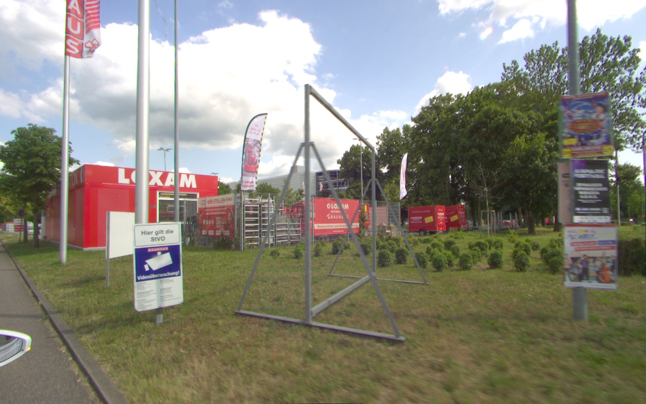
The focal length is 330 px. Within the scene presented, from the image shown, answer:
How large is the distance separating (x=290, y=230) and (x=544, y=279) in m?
10.1

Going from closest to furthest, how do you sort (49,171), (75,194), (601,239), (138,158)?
(601,239)
(138,158)
(75,194)
(49,171)

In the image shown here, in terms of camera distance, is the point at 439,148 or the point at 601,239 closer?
the point at 601,239

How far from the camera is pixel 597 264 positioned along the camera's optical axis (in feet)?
14.5

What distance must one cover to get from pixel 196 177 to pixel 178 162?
2122mm

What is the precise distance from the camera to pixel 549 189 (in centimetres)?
2896

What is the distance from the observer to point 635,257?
25.5 feet

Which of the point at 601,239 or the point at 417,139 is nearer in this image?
the point at 601,239

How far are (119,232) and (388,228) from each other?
15.8m

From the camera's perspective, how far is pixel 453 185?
189 feet

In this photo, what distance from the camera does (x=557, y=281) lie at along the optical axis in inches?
275

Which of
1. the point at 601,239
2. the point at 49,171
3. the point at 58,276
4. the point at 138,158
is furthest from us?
the point at 49,171

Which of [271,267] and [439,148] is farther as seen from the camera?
[439,148]

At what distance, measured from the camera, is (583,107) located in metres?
4.51

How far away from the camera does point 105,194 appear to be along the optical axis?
47.9 ft

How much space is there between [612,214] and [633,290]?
315 centimetres

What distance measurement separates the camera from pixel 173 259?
180 inches

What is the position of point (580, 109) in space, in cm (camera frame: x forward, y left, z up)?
(450, -351, 130)

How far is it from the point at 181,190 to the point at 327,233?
7.77 meters

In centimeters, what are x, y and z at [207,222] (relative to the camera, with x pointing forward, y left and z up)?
(1509, 532, -63)

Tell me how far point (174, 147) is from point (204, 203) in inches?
114

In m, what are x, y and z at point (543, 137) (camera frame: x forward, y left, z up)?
(24.68, -16.43, 5.04)

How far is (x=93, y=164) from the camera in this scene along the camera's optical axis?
46.8 ft
